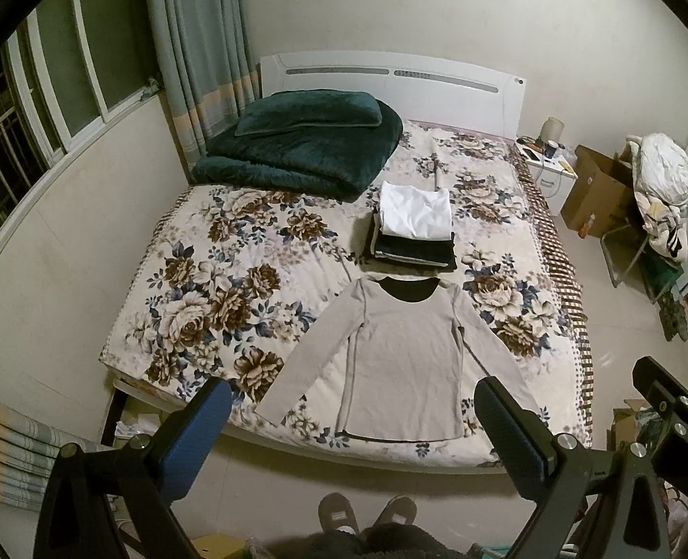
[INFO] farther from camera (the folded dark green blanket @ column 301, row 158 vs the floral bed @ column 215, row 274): The folded dark green blanket
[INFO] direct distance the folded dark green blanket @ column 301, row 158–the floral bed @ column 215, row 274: 594 mm
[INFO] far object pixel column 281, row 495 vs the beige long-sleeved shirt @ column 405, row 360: Pixel column 281, row 495
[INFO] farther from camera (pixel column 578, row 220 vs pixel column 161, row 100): Pixel column 578, row 220
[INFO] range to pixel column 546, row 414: 644 mm
